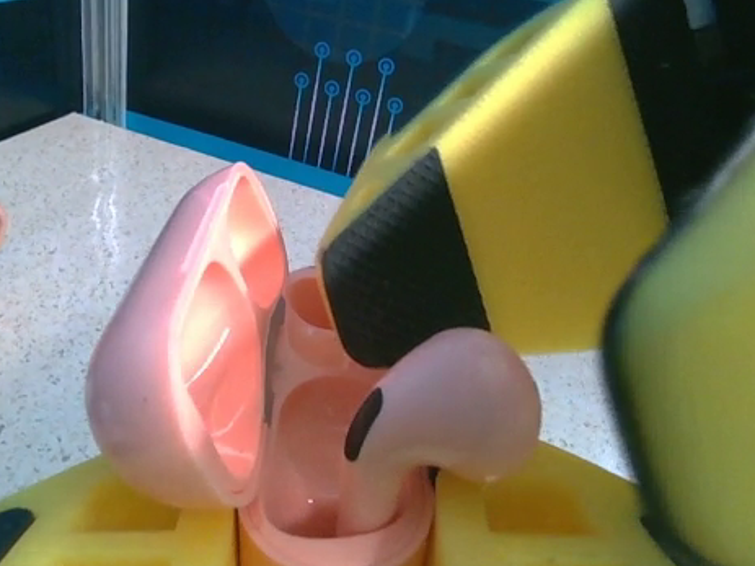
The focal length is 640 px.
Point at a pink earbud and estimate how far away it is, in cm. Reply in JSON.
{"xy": [445, 400], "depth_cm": 5.8}
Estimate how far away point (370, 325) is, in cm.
7.6
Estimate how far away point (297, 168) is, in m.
0.748
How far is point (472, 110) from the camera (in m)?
0.083
